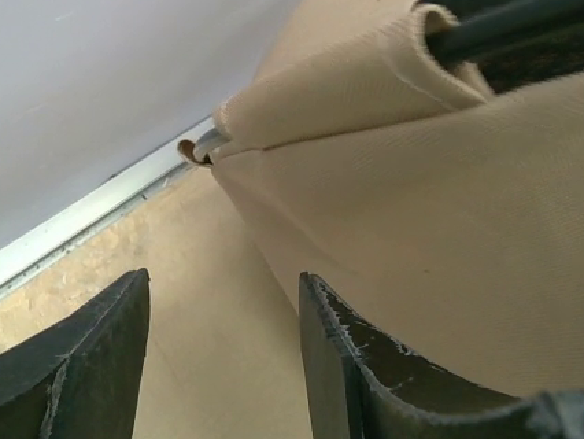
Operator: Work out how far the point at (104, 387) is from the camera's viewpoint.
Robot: About 98 mm.
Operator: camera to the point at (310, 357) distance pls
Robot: About 120 mm.
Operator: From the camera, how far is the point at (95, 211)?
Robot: About 357 mm.
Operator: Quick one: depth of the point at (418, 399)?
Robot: About 67 mm.
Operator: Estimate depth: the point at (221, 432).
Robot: About 311 mm.
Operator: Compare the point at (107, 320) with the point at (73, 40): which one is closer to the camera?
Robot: The point at (107, 320).
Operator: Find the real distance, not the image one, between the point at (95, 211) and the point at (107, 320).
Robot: About 274 mm.
